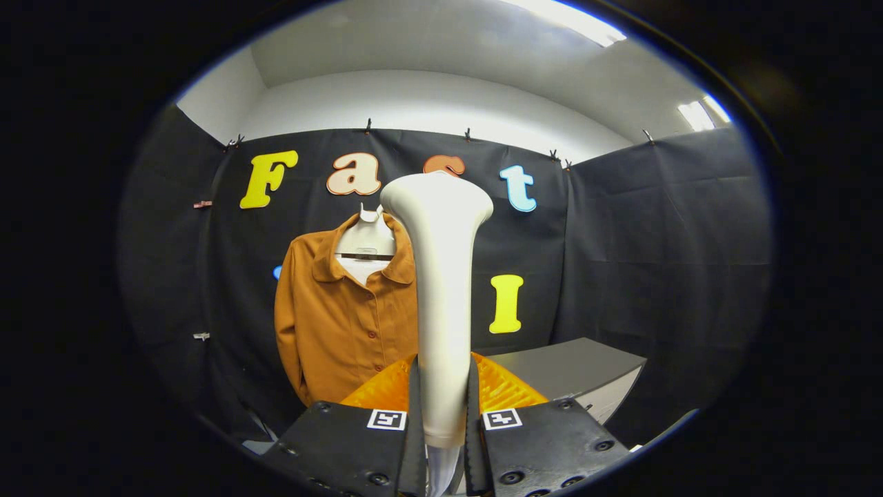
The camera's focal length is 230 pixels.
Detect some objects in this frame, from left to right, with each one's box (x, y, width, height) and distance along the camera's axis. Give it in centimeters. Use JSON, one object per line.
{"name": "brown button shirt", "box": [275, 213, 142, 194], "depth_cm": 41.6}
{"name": "yellow letter", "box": [326, 153, 55, 42], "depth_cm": 83.7}
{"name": "white clothes hanger", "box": [335, 203, 61, 57], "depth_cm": 47.8}
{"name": "orange letter", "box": [423, 155, 43, 22], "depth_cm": 95.1}
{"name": "yellow letter", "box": [489, 275, 35, 58], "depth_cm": 98.9}
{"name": "blue letter", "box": [499, 165, 38, 47], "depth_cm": 101.8}

